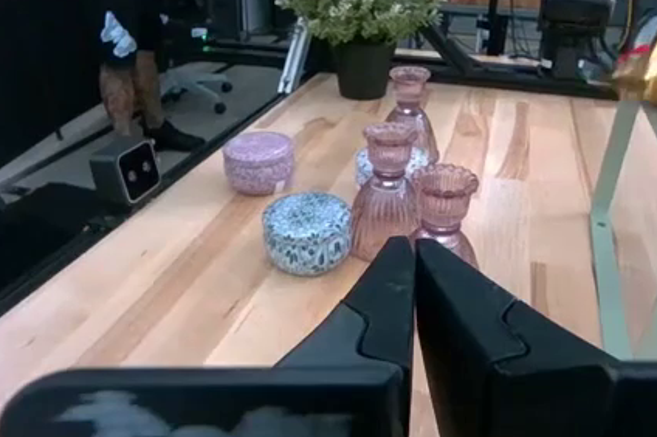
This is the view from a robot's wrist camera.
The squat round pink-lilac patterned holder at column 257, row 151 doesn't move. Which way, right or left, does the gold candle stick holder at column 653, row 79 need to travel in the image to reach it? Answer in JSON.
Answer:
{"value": "left"}
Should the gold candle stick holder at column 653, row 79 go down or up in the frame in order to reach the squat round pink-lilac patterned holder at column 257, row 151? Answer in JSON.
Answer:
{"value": "down"}
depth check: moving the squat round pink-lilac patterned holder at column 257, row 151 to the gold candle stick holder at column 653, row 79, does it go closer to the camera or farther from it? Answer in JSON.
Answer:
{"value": "closer"}
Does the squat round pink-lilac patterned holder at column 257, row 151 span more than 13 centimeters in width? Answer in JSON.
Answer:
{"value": false}
